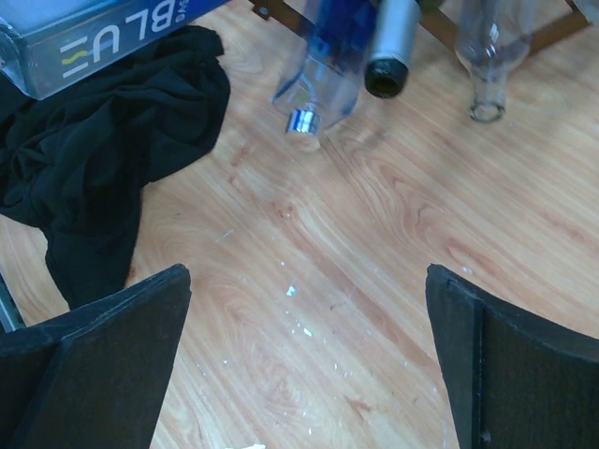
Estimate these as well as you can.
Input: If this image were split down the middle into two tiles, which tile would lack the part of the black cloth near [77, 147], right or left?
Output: Right
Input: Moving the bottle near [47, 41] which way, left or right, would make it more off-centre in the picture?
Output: Left
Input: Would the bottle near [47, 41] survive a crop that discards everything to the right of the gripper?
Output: Yes
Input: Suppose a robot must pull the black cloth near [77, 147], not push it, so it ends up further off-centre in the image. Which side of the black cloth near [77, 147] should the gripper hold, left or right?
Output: Left
